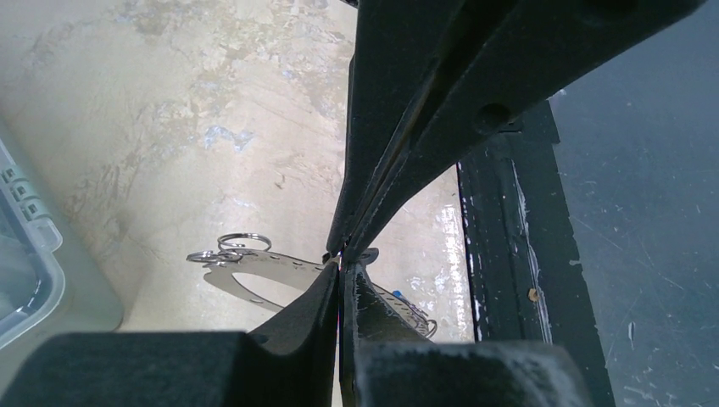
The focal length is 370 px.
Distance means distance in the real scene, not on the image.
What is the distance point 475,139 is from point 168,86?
1.555ft

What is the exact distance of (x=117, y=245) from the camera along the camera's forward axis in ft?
1.184

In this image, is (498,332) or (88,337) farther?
(498,332)

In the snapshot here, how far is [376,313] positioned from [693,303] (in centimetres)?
40.8

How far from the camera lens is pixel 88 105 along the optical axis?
0.436 metres

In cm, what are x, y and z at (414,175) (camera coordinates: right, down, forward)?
(1.4, -0.9, 10.1)

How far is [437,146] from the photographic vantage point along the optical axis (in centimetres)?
9.2

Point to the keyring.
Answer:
(271, 265)

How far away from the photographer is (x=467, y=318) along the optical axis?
13.46 inches

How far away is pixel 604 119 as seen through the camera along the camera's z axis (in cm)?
44.3

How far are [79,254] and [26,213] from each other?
69 mm

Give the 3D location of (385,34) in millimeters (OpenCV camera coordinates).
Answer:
(4, -35, 73)

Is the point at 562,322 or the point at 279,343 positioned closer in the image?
the point at 279,343

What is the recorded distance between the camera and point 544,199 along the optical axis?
39.1 centimetres

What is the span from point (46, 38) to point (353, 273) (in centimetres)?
60.4

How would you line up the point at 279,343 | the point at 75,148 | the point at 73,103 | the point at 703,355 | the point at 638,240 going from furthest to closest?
the point at 73,103
the point at 75,148
the point at 638,240
the point at 703,355
the point at 279,343

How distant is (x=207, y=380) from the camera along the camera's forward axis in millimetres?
31

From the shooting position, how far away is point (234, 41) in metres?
0.489
